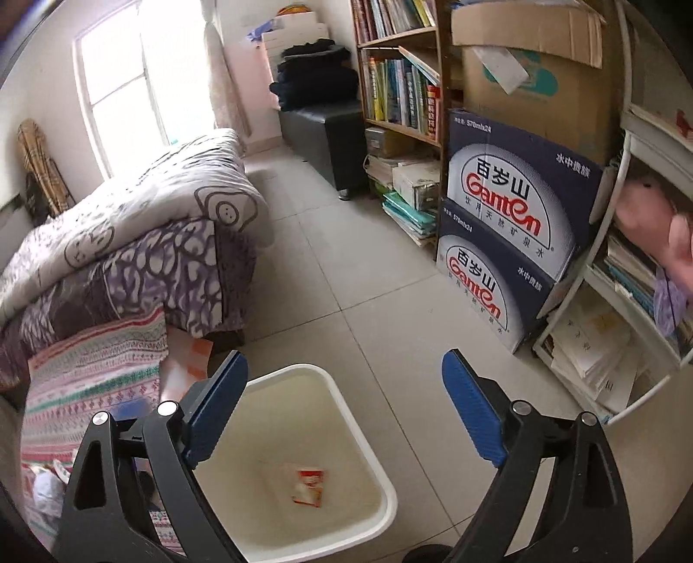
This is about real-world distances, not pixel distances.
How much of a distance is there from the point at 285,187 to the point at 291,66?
2.524 ft

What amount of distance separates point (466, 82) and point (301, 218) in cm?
83.8

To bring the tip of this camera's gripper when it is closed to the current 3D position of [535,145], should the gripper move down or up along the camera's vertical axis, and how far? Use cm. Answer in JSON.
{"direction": "up", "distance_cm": 26.6}

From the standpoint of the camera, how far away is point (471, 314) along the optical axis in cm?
65.4

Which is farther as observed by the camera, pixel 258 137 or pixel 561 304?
pixel 258 137

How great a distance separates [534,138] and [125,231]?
0.807 metres

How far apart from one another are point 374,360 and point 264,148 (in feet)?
7.203

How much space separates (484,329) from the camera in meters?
0.614

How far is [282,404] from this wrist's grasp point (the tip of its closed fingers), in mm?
257

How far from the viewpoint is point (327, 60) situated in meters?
1.173

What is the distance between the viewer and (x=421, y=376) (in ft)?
1.821

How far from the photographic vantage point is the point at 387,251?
0.874 metres

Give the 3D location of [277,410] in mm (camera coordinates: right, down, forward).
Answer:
(-97, 178, 336)

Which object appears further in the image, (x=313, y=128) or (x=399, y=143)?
(x=313, y=128)

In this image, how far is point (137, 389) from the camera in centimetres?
29.1

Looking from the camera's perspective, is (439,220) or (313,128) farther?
(313,128)

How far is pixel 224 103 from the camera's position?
1631mm

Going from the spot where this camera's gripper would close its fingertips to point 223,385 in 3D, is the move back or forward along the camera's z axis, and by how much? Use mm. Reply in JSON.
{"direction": "back", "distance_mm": 42}

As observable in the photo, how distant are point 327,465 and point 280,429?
109mm

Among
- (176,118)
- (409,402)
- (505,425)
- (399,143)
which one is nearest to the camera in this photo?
(505,425)

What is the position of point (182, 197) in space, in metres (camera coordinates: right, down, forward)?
(-0.341, -0.177, 0.456)

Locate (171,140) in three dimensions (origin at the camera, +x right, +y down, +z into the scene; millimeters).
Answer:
(-1608, -1304, 1802)

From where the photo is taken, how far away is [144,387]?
294mm

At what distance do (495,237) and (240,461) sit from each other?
659mm

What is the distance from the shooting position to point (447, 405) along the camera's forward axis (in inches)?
19.59

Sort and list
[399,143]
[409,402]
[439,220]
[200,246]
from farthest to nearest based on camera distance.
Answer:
[399,143]
[439,220]
[409,402]
[200,246]

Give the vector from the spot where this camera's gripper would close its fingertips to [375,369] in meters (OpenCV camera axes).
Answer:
(0.063, 0.159, 0.455)
